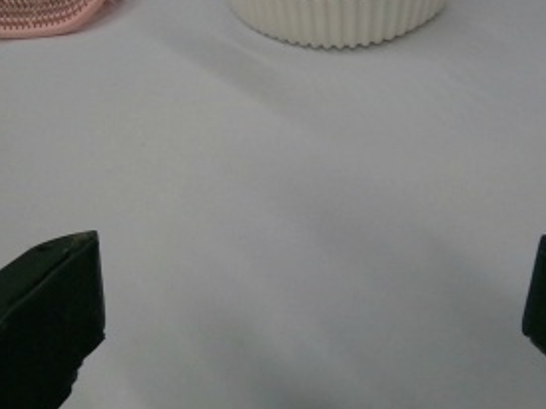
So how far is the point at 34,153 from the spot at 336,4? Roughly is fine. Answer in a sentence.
In the real scene, the point at 34,153 and the spot at 336,4 are separated by 7 inches, point to point.
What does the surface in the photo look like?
A plain, pale grey surface
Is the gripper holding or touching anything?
No, the gripper's jaws are open with nothing between them.
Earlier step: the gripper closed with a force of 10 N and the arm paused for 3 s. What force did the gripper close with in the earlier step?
10 N
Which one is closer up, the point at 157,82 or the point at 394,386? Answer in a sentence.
Of the point at 157,82 and the point at 394,386, nearest the camera position is the point at 394,386.
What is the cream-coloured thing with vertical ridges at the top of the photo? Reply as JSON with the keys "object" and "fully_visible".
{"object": "ribbed, round-bottomed container or similar item", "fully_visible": false}
